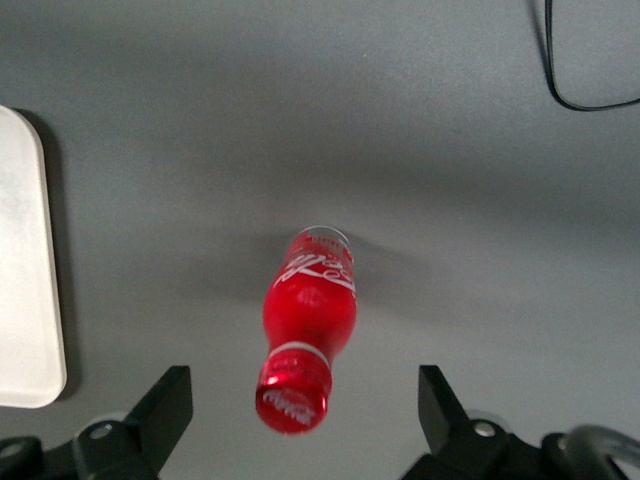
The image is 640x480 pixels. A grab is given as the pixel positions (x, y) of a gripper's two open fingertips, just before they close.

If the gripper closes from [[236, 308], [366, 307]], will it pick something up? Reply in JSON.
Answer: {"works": false, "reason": "slips"}

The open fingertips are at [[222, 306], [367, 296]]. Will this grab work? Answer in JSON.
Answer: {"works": false, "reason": "misses"}

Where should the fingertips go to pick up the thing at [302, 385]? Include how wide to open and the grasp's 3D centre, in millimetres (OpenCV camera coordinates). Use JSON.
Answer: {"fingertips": [[232, 356], [371, 347]], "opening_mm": 60, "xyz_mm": [-10, 47, 163]}

